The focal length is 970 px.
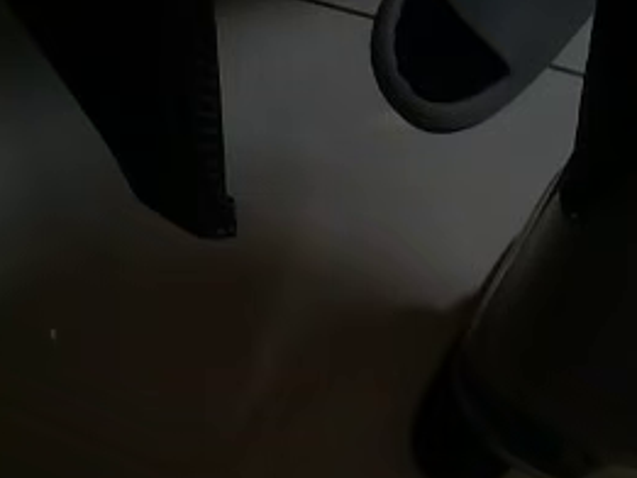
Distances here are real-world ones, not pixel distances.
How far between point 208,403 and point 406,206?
0.570 ft

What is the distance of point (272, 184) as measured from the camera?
62.1 centimetres

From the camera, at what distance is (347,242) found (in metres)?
0.607

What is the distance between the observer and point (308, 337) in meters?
0.593

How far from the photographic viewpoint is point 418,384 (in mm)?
580

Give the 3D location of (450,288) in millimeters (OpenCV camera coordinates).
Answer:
(81, 31, 595)

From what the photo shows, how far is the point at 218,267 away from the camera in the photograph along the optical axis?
23.97 inches

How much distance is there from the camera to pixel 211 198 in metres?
0.095

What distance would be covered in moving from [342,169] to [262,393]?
15.1 cm

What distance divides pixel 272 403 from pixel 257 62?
224mm

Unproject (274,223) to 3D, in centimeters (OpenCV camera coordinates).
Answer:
(-2.8, -0.9, 61.4)

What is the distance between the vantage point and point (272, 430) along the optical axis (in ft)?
1.903

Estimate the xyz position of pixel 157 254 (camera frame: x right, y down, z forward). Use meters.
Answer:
(-0.102, 0.011, 0.615)

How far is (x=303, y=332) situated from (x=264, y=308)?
0.095ft

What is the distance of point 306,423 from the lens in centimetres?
58.0

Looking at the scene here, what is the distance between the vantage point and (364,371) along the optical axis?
58.6 centimetres
